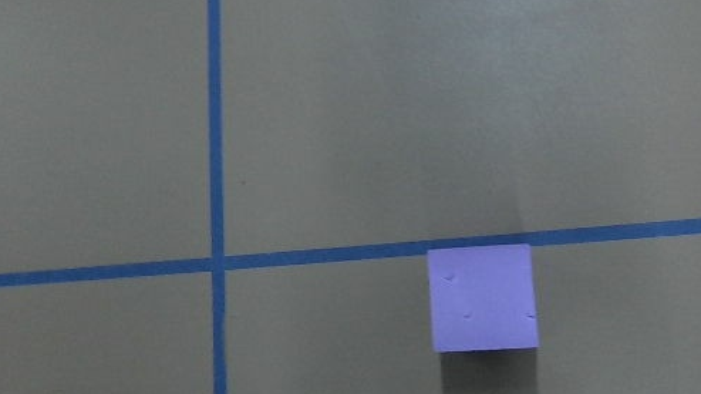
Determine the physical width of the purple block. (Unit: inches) It's about 2.4 inches across.
